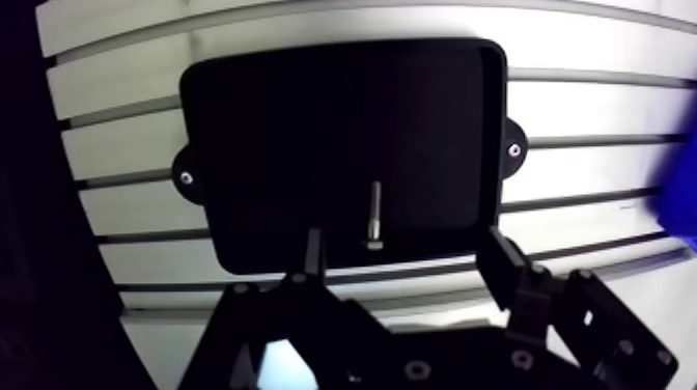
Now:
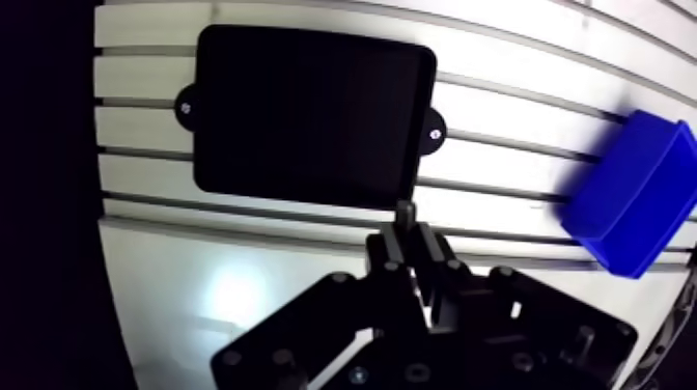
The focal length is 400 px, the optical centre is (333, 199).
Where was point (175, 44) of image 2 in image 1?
[154, 97]
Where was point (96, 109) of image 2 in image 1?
[81, 193]
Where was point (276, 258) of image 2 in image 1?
hidden
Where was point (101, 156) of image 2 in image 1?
[102, 247]
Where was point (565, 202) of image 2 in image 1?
[658, 193]
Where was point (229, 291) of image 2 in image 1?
[289, 370]
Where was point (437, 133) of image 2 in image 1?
[516, 148]
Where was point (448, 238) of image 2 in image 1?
[536, 264]
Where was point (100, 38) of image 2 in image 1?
[62, 109]
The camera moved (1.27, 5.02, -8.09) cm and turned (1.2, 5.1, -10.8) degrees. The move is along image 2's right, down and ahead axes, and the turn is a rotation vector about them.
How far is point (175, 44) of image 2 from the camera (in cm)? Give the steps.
Match in image 1: (154, 97)
Lens distortion: too large to triangulate
Depth ~ 31.4 cm
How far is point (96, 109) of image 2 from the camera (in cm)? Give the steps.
Match in image 1: (81, 193)
Lens distortion: too large to triangulate
Depth ~ 33.5 cm
